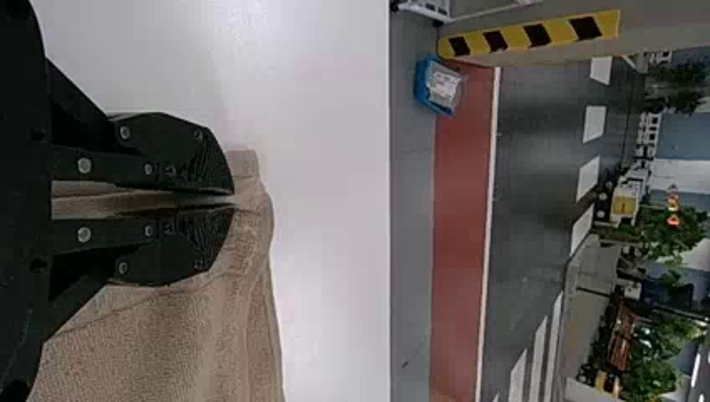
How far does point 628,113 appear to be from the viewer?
9.682 meters

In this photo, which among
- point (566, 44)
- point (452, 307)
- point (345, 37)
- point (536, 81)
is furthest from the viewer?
point (536, 81)

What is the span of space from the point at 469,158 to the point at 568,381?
19.939 ft

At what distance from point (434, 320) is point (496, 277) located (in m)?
1.133

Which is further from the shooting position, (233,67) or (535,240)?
(535,240)

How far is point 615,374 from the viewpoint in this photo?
27.487ft

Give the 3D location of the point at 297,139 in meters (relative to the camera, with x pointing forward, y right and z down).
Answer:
(0.282, -0.045, -0.046)

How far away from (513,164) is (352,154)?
10.460 feet

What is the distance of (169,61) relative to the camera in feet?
0.681

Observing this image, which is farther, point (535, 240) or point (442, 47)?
point (535, 240)

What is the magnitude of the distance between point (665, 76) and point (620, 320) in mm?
7541

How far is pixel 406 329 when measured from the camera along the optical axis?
2065mm

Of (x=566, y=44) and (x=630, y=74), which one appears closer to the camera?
(x=566, y=44)

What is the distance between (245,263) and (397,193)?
1607 millimetres

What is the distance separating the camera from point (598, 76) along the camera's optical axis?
5830 millimetres

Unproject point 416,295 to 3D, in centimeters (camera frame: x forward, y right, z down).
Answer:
(211.0, 35.4, 56.0)

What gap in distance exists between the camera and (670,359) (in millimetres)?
10062

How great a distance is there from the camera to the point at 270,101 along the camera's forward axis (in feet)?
0.853

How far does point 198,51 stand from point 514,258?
12.560 ft

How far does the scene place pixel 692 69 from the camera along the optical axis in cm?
1056.3

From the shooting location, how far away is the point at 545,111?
12.277ft

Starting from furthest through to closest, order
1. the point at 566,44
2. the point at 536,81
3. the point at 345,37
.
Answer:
the point at 536,81 > the point at 566,44 > the point at 345,37

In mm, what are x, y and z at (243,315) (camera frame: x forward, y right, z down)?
(255, -79, 82)
